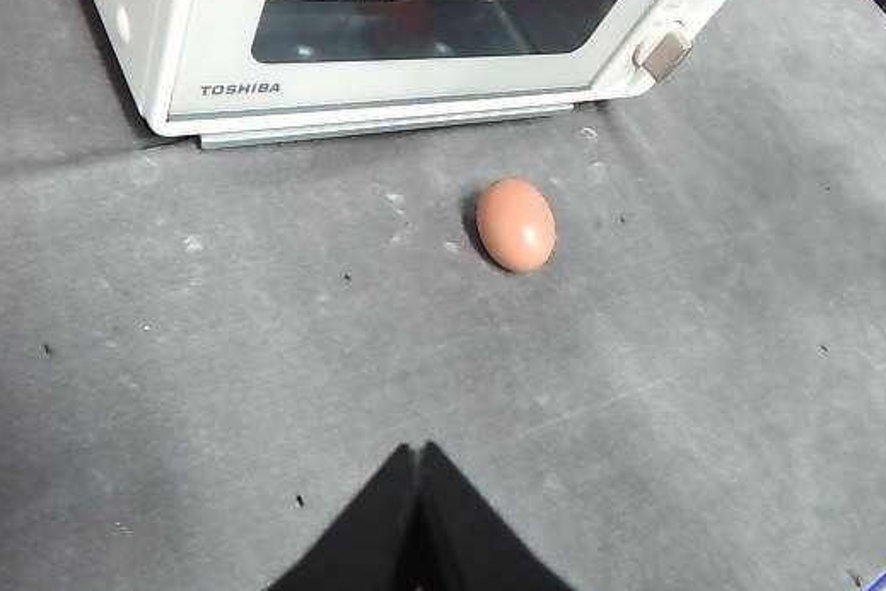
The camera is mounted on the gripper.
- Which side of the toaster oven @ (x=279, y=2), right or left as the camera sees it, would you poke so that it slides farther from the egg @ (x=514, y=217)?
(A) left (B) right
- (B) right
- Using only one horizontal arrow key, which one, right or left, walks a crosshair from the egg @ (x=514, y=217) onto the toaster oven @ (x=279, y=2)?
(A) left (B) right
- (A) left
